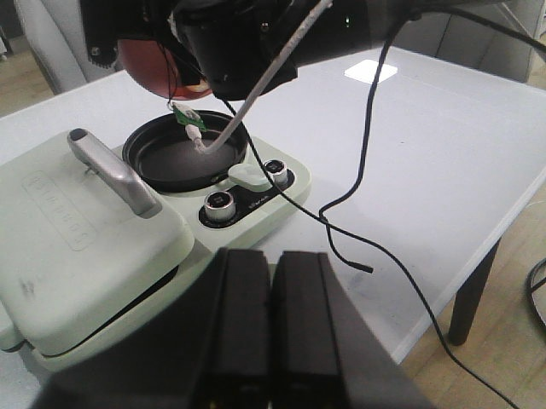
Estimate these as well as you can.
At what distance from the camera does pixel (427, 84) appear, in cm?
roughly 80.9 cm
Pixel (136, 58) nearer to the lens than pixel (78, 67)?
yep
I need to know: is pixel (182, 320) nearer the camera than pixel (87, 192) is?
yep
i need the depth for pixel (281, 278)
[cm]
roughly 10.1 cm
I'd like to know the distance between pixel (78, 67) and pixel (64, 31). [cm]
roughly 10.3 cm
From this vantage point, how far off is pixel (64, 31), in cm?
roughly 118.7 cm
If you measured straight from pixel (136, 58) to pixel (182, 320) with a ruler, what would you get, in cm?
roughly 30.6 cm
